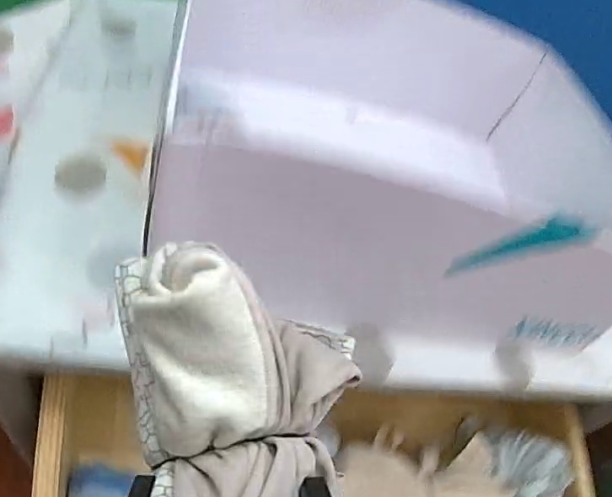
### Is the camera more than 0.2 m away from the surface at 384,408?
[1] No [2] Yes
[2] Yes

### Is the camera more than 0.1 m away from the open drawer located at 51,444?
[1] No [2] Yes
[2] Yes

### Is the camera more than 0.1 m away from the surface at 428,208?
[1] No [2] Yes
[2] Yes

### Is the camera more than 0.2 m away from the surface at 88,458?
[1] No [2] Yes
[2] Yes

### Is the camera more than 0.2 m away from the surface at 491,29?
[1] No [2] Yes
[2] Yes

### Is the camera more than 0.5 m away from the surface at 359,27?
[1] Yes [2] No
[2] No

